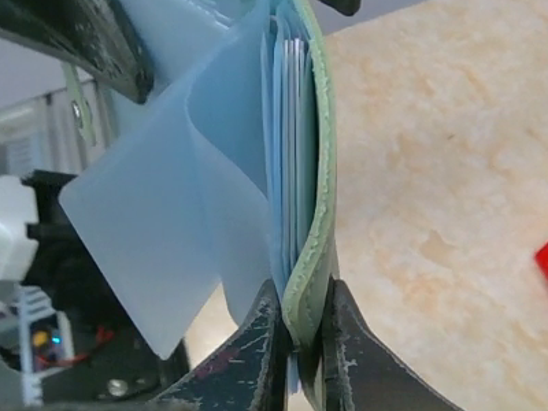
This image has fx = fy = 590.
Quick one: depth of the pale blue pockets @ (184, 193), in millimetres? About 160 mm
Next: depth of the spot at (2, 6) minus depth of the spot at (396, 384). Answer in millimetres. About 103 mm
Please tell me the depth of the spot at (454, 207) as seen from the camera. Answer in millimetres. About 558 mm
Check if the spot at (34, 176) is closer to camera than the spot at (177, 392). No
Under 90 mm from the camera, the spot at (177, 278)? No
I'd like the distance from the camera to the spot at (69, 365). Answer in millimetres. About 531 mm
Straight-line distance, the spot at (454, 207) to the pale blue pockets @ (184, 193), in millimetres? About 444 mm
